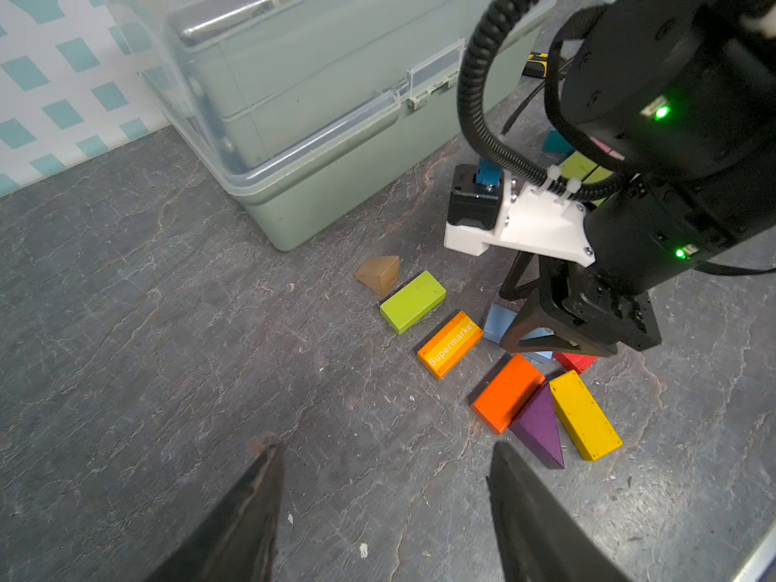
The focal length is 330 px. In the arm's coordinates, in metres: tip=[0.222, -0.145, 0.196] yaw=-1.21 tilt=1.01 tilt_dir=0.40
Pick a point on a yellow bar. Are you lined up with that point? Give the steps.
Yellow bar: at (585, 415)
Spot straight below the gripper: (399, 480)
Offset right in the picture ≈ 0.148 m
Offset up in the picture ≈ 0.041 m
Picture right, in the arm's axes = (cos(yaw), sin(yaw)) = (cos(-1.21), sin(-1.21)) = (0.353, -0.936)
Picture up, in the arm's axes = (-sin(yaw), cos(yaw)) = (0.936, 0.353)
Move = offset right × picture right + offset up × picture up = 0.148 × (0.353, -0.936) + 0.041 × (0.936, 0.353) = (0.091, -0.124) m
Goal = tip + move = (0.222, -0.145) + (0.091, -0.124) = (0.313, -0.269) m
Length of the move = √(0.091² + (-0.124)²) = 0.154 m
Lined up (within 0.02 m)? 0.154 ≥ 0.02, so no
